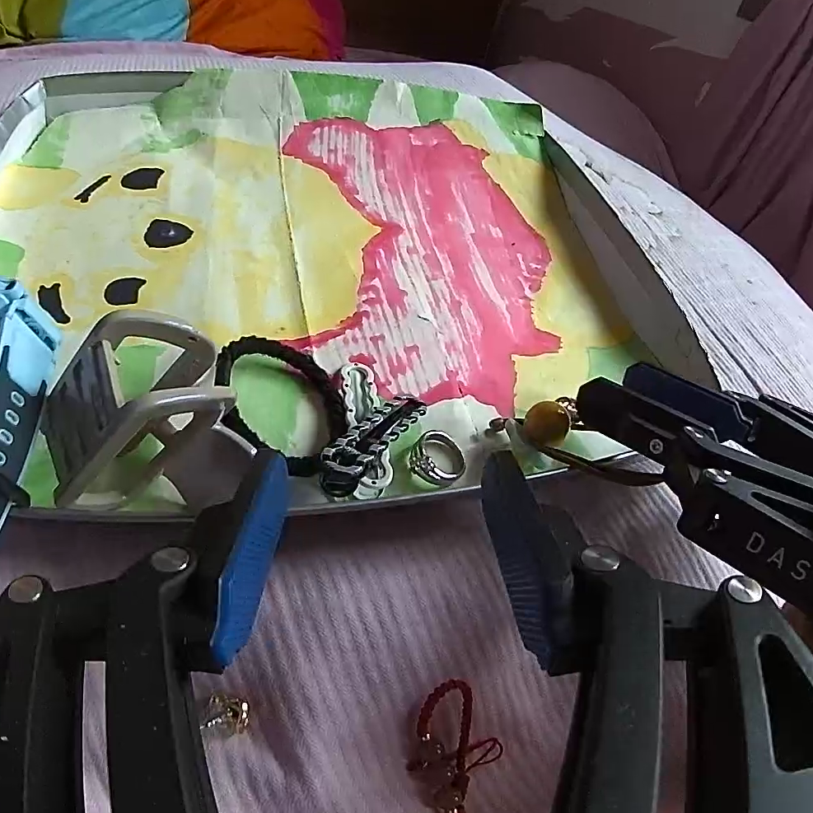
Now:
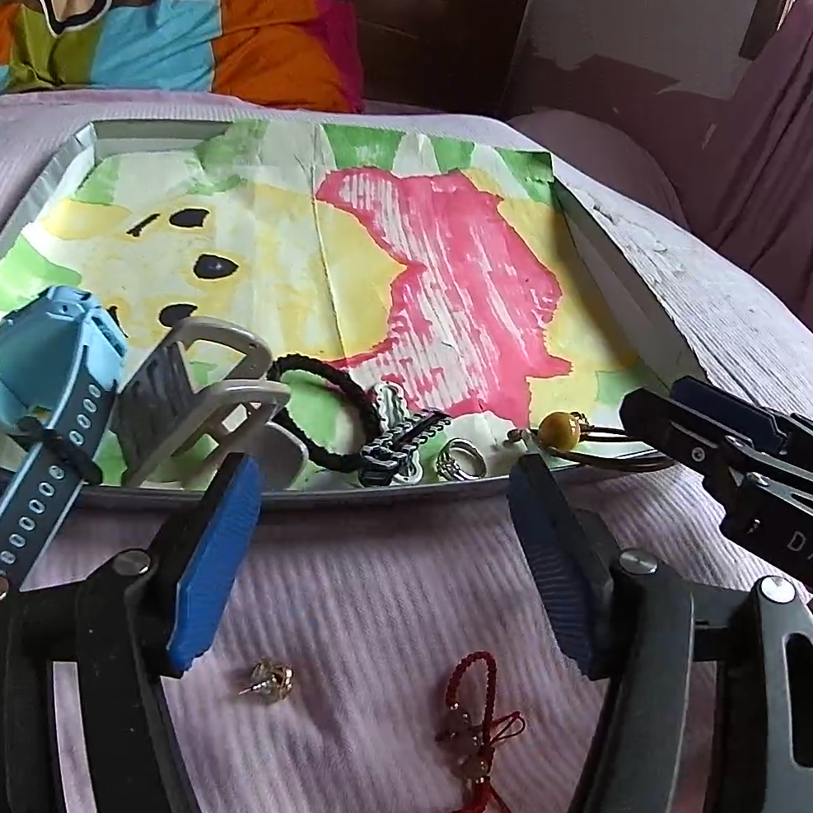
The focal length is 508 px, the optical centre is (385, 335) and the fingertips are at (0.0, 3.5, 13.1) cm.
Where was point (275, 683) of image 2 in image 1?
[231, 718]
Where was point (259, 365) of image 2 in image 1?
[202, 359]
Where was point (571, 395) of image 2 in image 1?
[560, 375]
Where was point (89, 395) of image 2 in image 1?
[11, 405]
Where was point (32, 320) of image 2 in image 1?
out of view
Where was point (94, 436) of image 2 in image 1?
[18, 451]
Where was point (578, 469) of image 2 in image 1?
[567, 469]
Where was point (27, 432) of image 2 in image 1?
out of view
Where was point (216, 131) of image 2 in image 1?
[175, 82]
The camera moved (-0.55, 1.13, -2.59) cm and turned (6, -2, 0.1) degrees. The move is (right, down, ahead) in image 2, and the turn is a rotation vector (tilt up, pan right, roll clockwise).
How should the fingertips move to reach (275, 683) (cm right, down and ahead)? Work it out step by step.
Same point in image 1: (231, 718)
Lens distortion: too large to triangulate
Estimated depth ≈ 11.8 cm
Right of the camera ≈ -3.2 cm
Down from the camera ≈ 10.0 cm
Offset = (right, down, depth) - fingertips = (-3.2, 10.0, 11.8) - (0.0, 3.5, 13.1) = (-3.2, 6.5, -1.3) cm
Between the fingers? no
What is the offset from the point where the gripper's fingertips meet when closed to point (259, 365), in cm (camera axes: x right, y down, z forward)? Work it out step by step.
Same point in image 1: (202, 359)
Lens distortion: small
Without the rotation = (202, 359) rotated by (-6, 2, -0.1) degrees = (220, 412)
Disparity in y = 412 - 365 = 47 px
Pixels from centre = 412 - 335 = 77 px
Depth = (focal length · move down - pixels from centre · move ahead) / disparity = (508 · 1.13 - 77 · (-2.59)) / 47 = (574.04 - (-199.43)) / 47 = 773.47 / 47 = 16.5 cm
Right of the camera = (x - centre x) · depth / focal length = (259 - 385) · 16.5 / 508 = -4.1 cm
Down from the camera = (y - centre y) · depth / focal length = (365 - 335) · 16.5 / 508 = 1.0 cm
Offset = (right, down, depth) - fingertips = (-4.1, 1.0, 16.5) - (0.0, 3.5, 13.1) = (-4.1, -2.5, 3.4) cm
Between the fingers? no
